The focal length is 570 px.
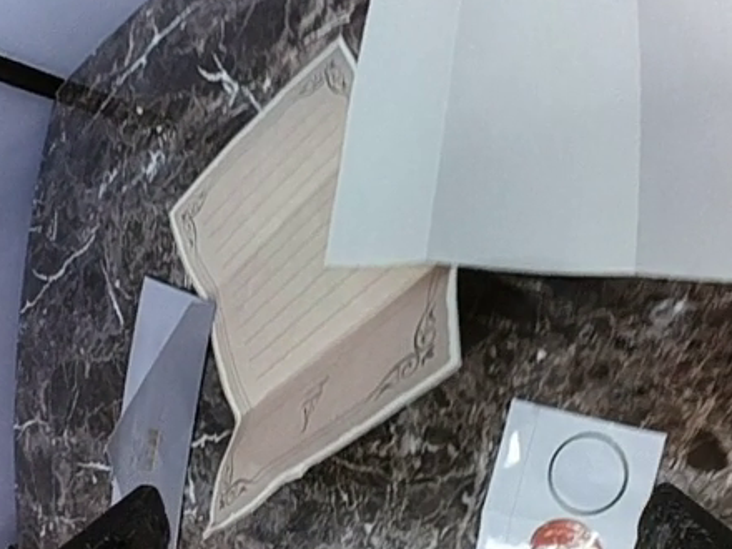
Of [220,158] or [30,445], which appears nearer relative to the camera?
[220,158]

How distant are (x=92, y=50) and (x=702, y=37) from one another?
820 millimetres

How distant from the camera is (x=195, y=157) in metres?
0.43

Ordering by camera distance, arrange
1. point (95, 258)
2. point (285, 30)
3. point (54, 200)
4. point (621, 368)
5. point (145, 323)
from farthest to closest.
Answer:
1. point (54, 200)
2. point (95, 258)
3. point (145, 323)
4. point (285, 30)
5. point (621, 368)

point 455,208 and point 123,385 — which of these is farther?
point 123,385

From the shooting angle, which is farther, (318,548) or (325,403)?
(318,548)

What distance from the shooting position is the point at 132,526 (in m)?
0.09

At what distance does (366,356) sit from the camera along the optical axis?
0.25 meters

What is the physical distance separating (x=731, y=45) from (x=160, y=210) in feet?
1.38

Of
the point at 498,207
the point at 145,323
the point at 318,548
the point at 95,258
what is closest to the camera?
the point at 498,207

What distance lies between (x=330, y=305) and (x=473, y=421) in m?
0.10

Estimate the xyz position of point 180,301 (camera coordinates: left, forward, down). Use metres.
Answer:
(0.136, 0.405, 0.021)

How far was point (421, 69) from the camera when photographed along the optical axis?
0.29 meters

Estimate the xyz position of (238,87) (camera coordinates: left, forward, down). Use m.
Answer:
(0.097, 0.408, -0.140)

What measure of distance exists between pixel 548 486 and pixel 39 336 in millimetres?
638

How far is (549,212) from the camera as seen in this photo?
230 millimetres

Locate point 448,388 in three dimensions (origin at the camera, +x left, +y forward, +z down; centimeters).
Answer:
(-3.7, 25.3, 5.2)

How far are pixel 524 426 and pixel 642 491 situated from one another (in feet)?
0.18

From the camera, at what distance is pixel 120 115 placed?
0.56m

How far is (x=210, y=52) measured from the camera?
17.77 inches

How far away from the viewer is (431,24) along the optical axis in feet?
0.96

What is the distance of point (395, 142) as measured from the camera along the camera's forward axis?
0.29 m

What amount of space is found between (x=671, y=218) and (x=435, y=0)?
0.598 feet
